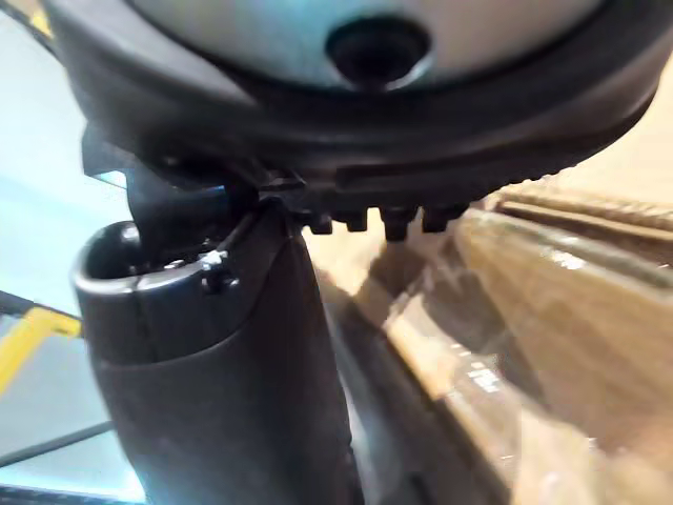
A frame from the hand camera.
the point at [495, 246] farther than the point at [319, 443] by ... 7.8 cm
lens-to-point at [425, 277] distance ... 17.6 cm
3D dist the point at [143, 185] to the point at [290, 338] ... 4.1 cm
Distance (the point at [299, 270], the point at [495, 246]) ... 11.4 cm
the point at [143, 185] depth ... 6.0 cm
